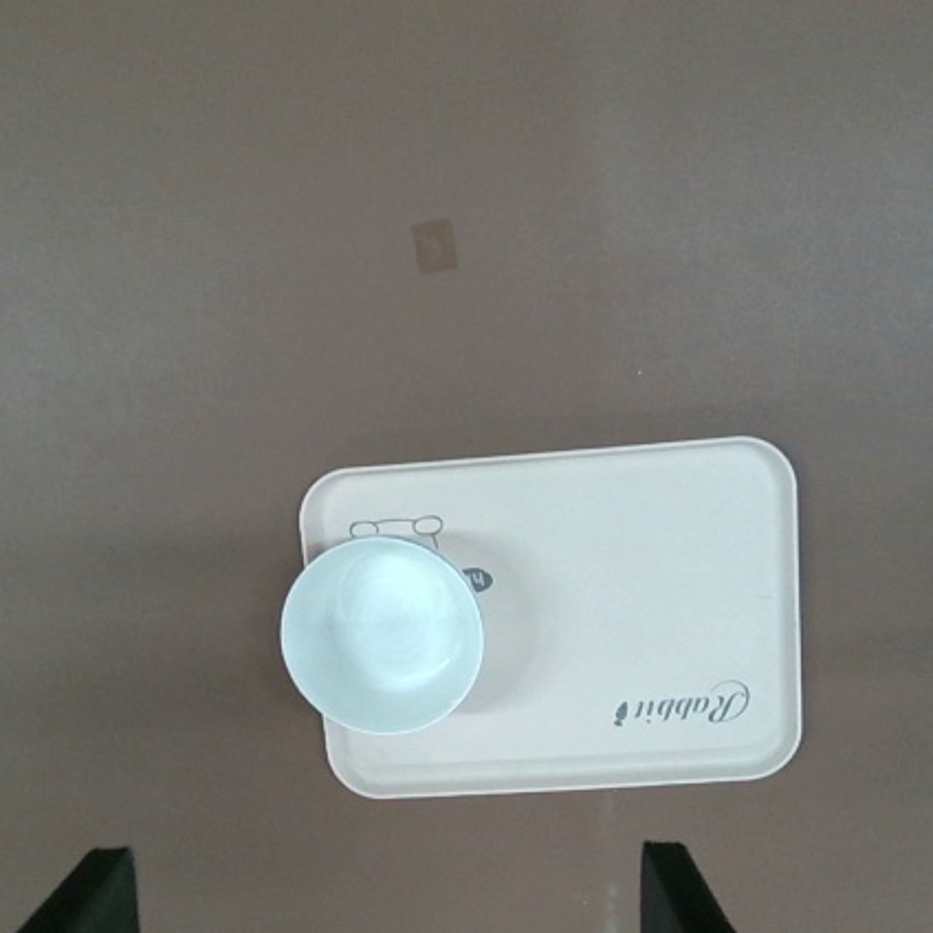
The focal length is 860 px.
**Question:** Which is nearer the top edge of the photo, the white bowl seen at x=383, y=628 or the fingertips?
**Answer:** The white bowl seen at x=383, y=628.

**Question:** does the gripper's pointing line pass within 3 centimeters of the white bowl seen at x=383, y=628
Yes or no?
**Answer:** no

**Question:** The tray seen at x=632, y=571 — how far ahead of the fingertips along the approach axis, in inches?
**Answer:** 14.8 inches.

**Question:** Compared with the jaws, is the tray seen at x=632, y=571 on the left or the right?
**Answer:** right

